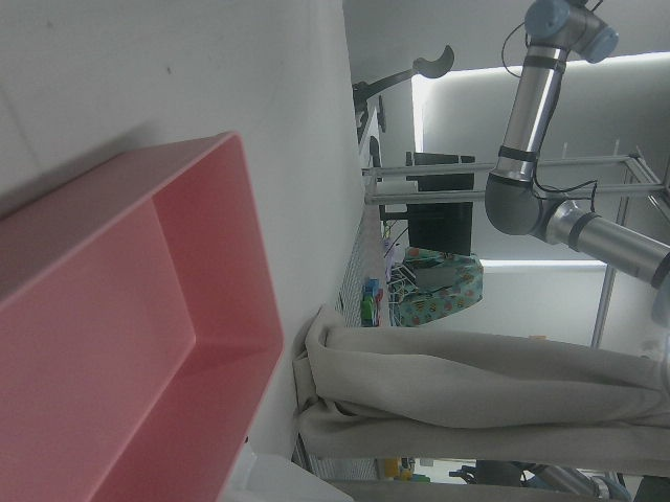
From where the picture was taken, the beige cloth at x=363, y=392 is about 81.5 cm away.
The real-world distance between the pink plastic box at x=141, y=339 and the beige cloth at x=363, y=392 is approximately 46.6 cm.
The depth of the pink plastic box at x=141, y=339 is 43.9 cm.
